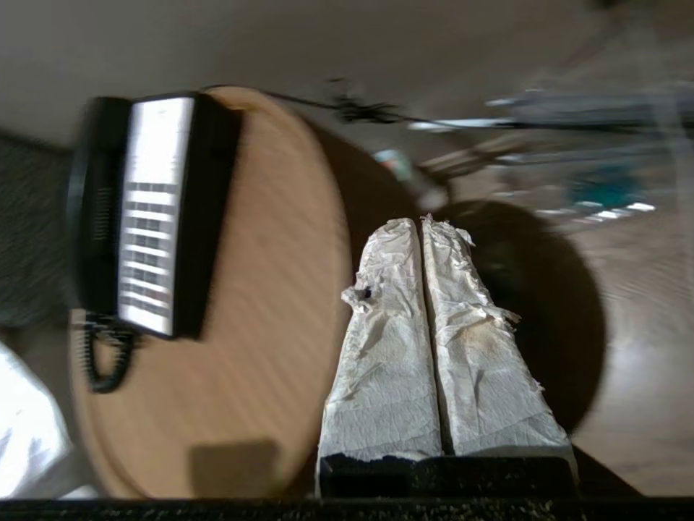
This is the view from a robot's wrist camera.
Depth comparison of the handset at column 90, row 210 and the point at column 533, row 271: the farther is the point at column 533, row 271.
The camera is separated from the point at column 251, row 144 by 39.7 centimetres.
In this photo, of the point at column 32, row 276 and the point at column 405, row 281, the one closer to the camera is the point at column 405, row 281.
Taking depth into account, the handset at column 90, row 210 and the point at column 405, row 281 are 41.4 centimetres apart.
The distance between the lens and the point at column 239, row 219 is 39.9 centimetres.
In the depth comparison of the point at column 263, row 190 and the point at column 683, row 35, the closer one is the point at column 263, row 190.
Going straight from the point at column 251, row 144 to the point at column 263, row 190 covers 4.5 centimetres.
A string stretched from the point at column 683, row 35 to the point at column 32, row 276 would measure 91.5 centimetres.
